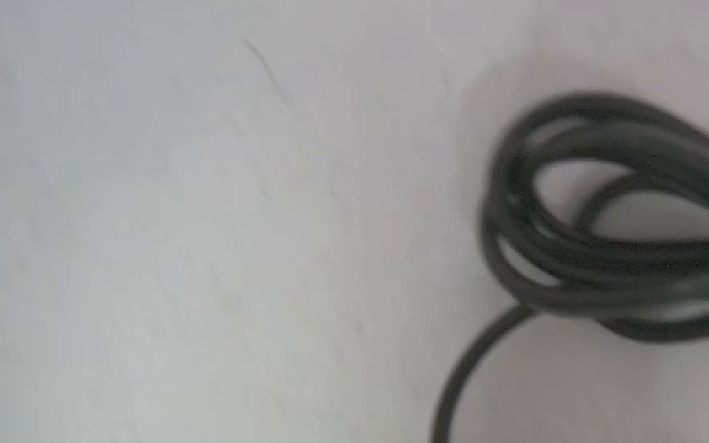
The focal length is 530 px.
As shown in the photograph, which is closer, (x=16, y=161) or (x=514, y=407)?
(x=514, y=407)

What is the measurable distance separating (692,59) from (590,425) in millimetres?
55

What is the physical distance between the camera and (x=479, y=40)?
0.084 metres

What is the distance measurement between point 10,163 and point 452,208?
0.076 m

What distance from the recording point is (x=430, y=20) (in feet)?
0.284

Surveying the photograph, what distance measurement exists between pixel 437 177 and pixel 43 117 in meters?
0.067

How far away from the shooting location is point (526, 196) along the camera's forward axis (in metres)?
0.078

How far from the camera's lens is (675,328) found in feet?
0.232

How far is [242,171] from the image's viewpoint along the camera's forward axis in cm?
9.7

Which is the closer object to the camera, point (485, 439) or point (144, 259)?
point (485, 439)

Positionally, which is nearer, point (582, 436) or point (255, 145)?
point (582, 436)

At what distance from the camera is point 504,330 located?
0.082 metres

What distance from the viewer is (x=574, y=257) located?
7.4cm

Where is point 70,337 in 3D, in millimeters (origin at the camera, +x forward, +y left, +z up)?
(109, 48, -21)

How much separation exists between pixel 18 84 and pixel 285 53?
46 millimetres

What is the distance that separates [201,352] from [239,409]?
1.1 cm

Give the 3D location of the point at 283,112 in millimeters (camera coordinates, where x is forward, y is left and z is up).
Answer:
(95, 10, 16)

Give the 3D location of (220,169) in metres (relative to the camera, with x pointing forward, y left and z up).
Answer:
(0.099, 0.020, 0.007)

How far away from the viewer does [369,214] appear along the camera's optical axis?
0.090 metres

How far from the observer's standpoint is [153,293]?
0.103 m
